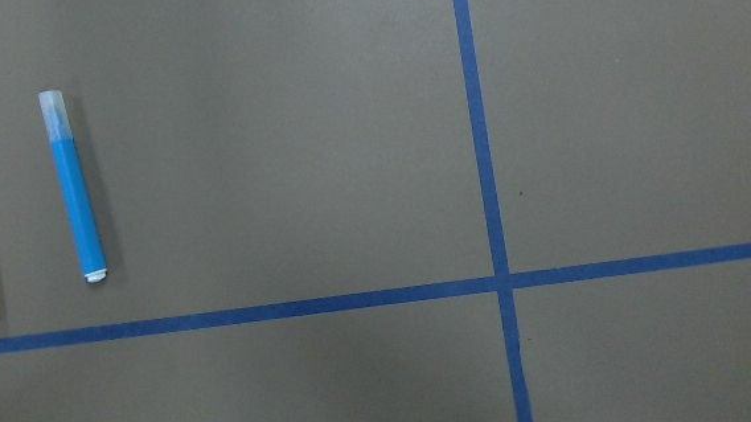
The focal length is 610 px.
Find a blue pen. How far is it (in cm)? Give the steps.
Pixel: (65, 154)
Edges: (49, 90), (97, 281)
Span in pixels = √((97 − 49)² + (281 − 90)²) = 197 px
Actual span ≈ 13.5 cm
Depth = focal length × actual span / span in pixels = 610 × 13.5 / 197 = 41.8 cm
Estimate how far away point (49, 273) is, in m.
0.414
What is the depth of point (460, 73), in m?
0.421
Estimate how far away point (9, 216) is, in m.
0.419
